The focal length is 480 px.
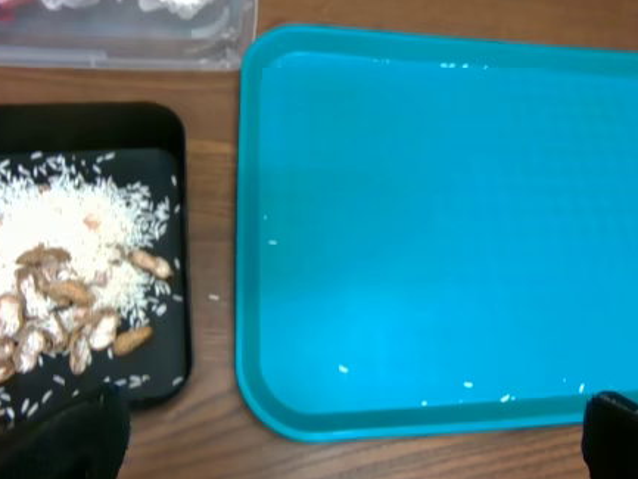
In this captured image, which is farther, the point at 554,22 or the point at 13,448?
the point at 554,22

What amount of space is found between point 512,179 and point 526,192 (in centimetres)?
1.5

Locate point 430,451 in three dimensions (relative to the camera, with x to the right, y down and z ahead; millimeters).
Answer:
(70, 132, 291)

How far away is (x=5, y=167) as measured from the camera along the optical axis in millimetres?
324

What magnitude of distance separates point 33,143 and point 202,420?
209 millimetres

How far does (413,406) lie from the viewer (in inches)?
11.73

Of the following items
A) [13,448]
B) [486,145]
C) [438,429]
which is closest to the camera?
[13,448]

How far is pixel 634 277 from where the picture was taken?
34.5 centimetres

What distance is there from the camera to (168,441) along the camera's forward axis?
28.1 centimetres

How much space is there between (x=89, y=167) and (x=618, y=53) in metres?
0.45

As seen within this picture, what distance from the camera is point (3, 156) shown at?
327 millimetres

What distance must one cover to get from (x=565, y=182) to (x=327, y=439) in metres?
0.27

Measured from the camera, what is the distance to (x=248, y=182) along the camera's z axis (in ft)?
1.09

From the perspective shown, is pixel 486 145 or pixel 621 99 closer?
pixel 486 145

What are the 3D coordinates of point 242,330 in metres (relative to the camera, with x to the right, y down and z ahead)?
(-0.045, 0.055, 0.292)

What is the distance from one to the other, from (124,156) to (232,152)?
7.1 centimetres

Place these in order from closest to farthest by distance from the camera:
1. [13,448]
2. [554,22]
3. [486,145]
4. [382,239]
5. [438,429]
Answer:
[13,448]
[438,429]
[382,239]
[486,145]
[554,22]

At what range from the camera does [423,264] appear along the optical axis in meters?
0.33

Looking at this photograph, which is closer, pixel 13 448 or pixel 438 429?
pixel 13 448

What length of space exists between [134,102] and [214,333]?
152 millimetres

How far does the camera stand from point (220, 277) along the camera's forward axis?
0.32m

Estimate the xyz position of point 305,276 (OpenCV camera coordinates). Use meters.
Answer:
(-0.008, 0.024, 0.320)

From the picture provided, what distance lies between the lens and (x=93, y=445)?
0.09 metres
